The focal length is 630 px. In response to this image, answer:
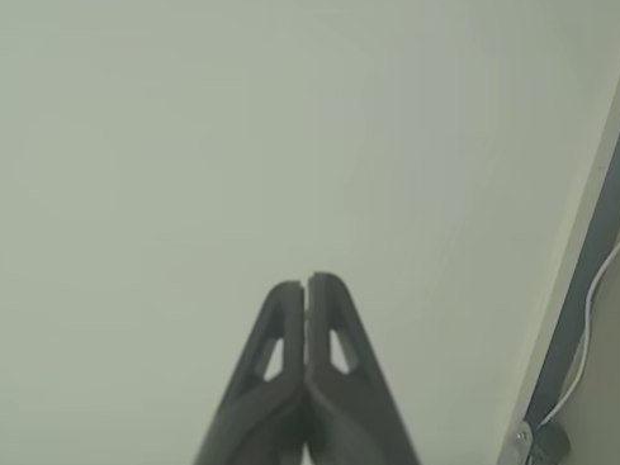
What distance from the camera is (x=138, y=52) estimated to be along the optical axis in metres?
0.662

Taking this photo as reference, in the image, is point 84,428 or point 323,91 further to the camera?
point 84,428

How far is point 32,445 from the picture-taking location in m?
0.895

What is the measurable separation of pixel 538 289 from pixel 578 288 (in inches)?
2.16

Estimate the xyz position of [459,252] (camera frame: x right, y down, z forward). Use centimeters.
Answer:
(19.7, 2.7, 83.7)

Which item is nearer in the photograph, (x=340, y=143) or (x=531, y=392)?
(x=340, y=143)

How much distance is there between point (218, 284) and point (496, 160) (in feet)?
1.270

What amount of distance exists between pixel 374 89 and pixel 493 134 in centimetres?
16.4

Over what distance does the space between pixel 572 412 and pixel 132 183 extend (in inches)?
28.75

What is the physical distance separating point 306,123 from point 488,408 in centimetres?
55.5

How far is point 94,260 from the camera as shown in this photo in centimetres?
77.0

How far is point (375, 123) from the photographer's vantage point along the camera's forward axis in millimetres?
737

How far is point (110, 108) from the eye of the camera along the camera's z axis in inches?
26.94

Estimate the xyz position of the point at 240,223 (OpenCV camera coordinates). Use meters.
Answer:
(-0.090, -0.012, 0.774)

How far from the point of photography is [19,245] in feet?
2.448

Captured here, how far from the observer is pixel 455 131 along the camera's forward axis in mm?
756

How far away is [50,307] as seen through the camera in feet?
2.596

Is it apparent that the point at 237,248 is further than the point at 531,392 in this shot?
No

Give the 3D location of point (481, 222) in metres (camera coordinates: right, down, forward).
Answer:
(0.221, -0.014, 0.819)

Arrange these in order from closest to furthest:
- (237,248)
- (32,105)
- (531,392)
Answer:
(32,105)
(237,248)
(531,392)

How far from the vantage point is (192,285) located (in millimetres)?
805

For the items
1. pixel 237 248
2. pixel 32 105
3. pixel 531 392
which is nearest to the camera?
pixel 32 105

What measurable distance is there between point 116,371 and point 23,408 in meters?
0.146
